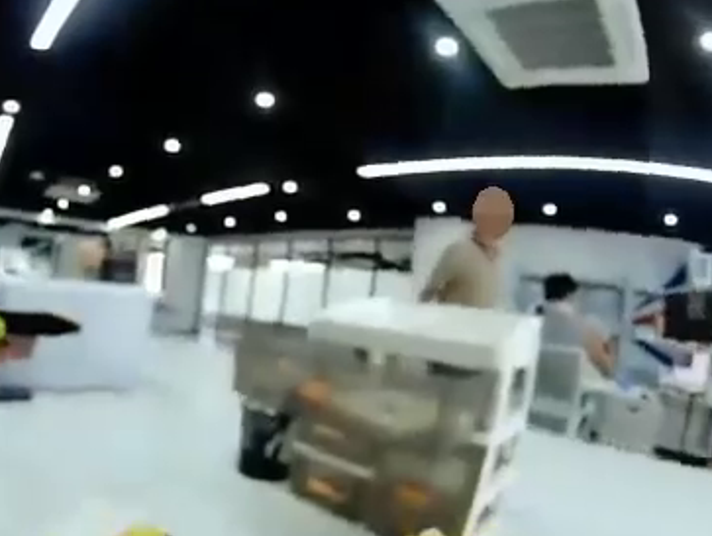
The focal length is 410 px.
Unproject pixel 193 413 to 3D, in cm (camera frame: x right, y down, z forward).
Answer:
(-31.4, 27.7, 72.6)

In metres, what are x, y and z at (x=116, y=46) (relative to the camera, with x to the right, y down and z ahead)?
(-1.602, -1.713, 2.348)

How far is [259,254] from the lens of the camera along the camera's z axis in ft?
18.055

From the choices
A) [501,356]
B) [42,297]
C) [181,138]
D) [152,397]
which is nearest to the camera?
[501,356]

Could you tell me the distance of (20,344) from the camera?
1.091ft

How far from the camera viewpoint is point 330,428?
1.395 ft

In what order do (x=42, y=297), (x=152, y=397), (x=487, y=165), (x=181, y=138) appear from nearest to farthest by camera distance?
(x=42, y=297) → (x=152, y=397) → (x=487, y=165) → (x=181, y=138)

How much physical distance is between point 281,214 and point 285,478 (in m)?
5.177

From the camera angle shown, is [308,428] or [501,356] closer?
[501,356]

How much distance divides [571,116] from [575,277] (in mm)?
2230

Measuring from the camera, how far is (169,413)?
70.2cm

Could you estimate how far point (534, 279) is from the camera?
470.4cm

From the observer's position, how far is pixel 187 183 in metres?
5.103

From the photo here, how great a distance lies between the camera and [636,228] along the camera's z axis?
4.054 m

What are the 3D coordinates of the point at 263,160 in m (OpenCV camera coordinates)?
(-0.985, -1.229, 4.475)

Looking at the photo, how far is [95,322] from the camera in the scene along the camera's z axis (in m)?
0.744

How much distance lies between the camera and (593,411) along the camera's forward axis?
2104 mm

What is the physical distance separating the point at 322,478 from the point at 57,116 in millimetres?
4373

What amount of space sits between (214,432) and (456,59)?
8.807 feet

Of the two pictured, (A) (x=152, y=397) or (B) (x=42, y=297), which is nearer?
(B) (x=42, y=297)

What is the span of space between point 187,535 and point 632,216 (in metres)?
5.182

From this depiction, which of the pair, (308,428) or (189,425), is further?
(189,425)

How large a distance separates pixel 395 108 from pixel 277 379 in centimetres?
326.0
